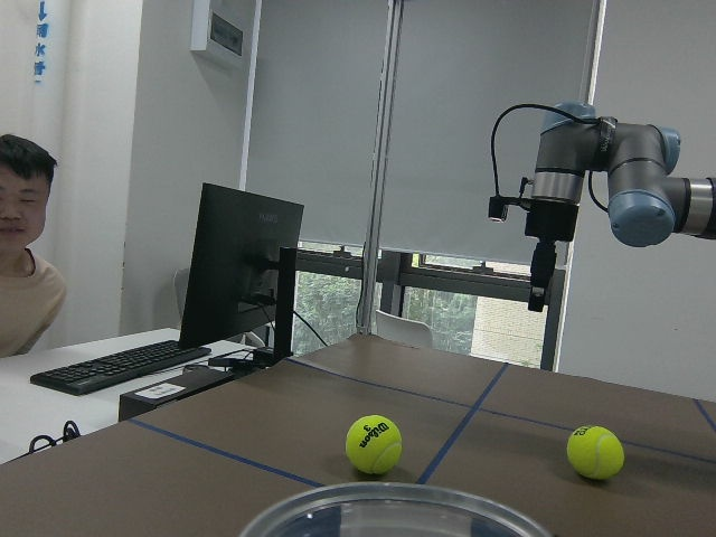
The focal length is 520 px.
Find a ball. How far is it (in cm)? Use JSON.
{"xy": [374, 441], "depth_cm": 60.6}
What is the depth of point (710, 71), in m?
2.07
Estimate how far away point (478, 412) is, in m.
0.89
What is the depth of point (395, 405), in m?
0.88
